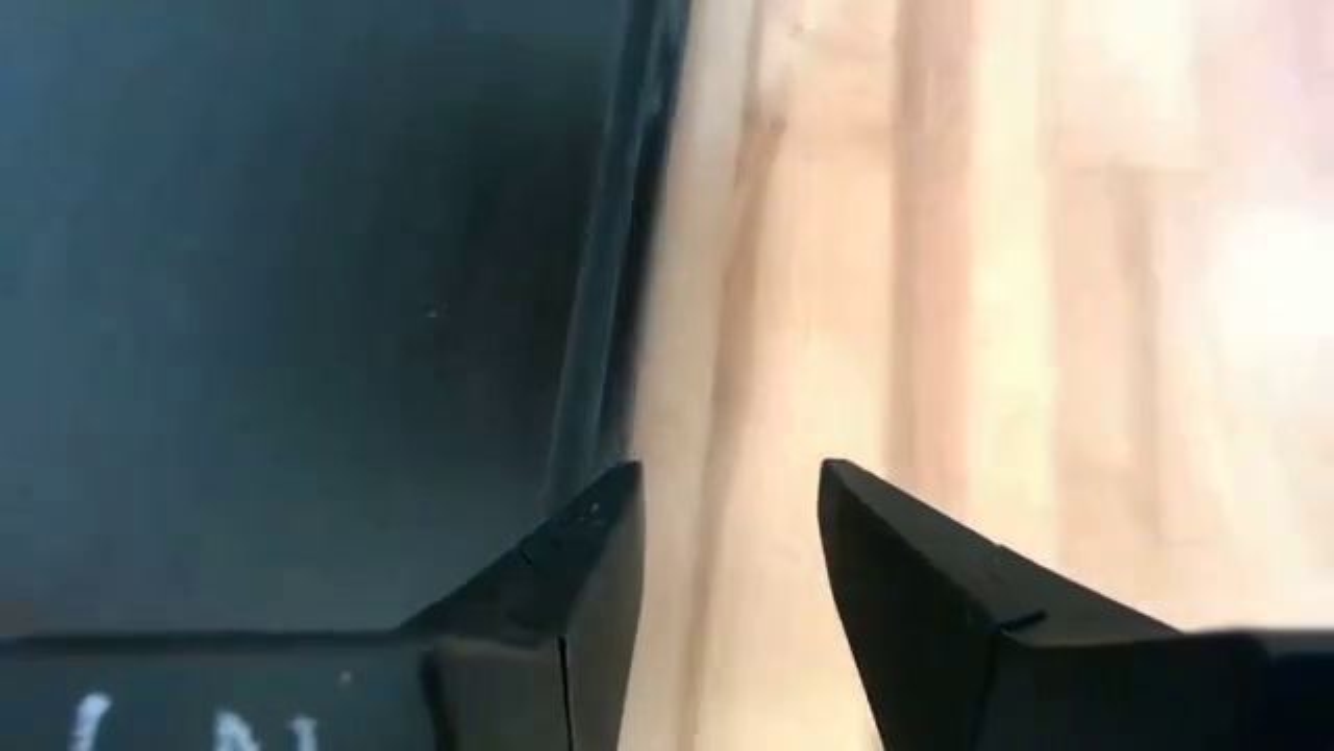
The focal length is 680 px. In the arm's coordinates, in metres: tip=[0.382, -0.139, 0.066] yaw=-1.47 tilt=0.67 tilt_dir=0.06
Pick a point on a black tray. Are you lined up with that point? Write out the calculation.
Black tray: at (294, 295)
Going straight down, the gripper lands at: (706, 536)
Error right in the image ≈ -0.115 m
Error up in the image ≈ 0.065 m
Image right, in the arm's axes = (cos(yaw), sin(yaw)) = (cos(-1.47), sin(-1.47)) = (0.101, -0.995)
Image up, in the arm's axes = (-sin(yaw), cos(yaw)) = (0.995, 0.101)
Move = error right × image right + error up × image up = -0.115 × (0.101, -0.995) + 0.065 × (0.995, 0.101) = (0.053, 0.121) m
Goal = tip + move = (0.382, -0.139) + (0.053, 0.121) = (0.435, -0.018) m
Distance to move = √(0.053² + 0.121²) = 0.132 m
Lined up (within 0.02 m)? 0.132 ≥ 0.02, so no
